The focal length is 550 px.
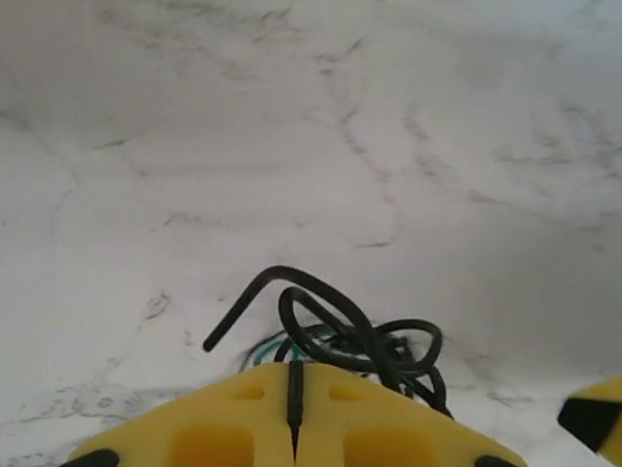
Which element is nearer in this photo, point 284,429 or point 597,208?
point 284,429

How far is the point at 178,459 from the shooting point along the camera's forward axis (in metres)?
0.073

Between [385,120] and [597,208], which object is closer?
[385,120]

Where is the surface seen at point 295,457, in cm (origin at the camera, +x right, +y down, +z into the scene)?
(-0.2, 2.8, 6.8)

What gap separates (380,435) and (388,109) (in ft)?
0.727

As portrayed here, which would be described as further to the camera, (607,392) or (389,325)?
(389,325)

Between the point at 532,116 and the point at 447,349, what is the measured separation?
136 millimetres

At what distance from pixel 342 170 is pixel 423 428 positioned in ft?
0.657

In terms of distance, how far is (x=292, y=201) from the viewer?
0.836 ft

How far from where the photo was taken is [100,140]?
8.89 inches

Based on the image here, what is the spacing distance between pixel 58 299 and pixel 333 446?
18.3 centimetres

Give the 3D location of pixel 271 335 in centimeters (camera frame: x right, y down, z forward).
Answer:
(-1.8, 4.6, 24.9)

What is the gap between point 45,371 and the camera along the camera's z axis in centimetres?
21.6

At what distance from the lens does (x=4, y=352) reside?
210 mm

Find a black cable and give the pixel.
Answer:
(329, 319)

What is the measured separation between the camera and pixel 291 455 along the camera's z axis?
66 millimetres

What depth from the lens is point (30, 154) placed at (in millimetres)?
216

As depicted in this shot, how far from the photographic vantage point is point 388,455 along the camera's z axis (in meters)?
0.074
